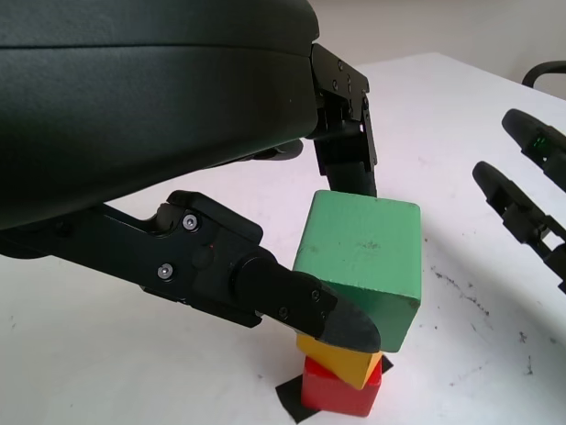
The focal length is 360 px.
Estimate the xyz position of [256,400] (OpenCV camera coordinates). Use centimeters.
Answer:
(-1.7, 12.3, 23.5)

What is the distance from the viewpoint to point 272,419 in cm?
23.0

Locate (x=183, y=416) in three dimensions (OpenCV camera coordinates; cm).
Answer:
(-6.4, 13.0, 22.9)

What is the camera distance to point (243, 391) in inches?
9.39

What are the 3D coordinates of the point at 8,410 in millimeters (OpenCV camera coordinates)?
(-174, 126, 229)

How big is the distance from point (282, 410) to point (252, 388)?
0.93 inches

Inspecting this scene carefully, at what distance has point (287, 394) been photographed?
9.39 inches

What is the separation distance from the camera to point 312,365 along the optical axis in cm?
20.7

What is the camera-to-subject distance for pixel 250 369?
248 mm

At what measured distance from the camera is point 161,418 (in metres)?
0.23

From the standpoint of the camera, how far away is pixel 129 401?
23.5 cm

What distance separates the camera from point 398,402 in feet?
0.80

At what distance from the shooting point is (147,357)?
0.26 metres
